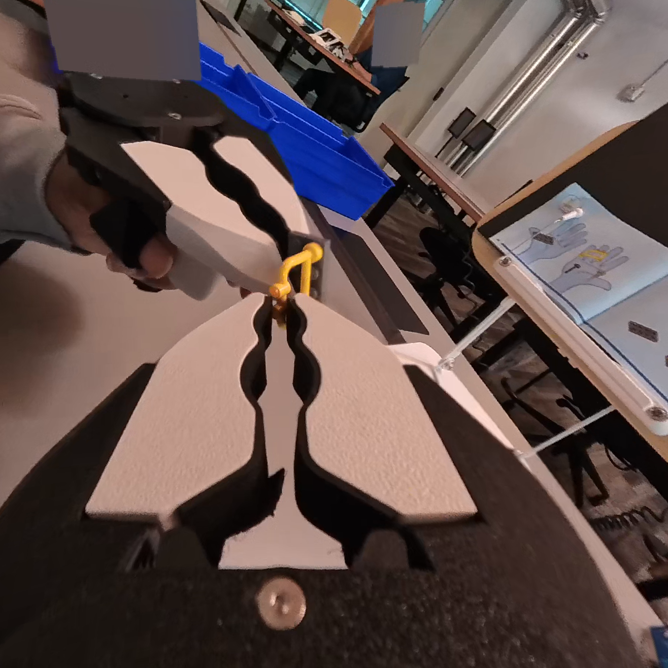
The camera depth at the open instruction booklet seen at (627, 313) is 415 mm.
The camera sees the spot at pixel (419, 313) at a depth of 703 mm.
The camera depth at the spot at pixel (124, 206) is 148 mm.
Of the plate seen at (316, 277) and the spot at pixel (284, 179), the camera is farther from the spot at pixel (284, 179).
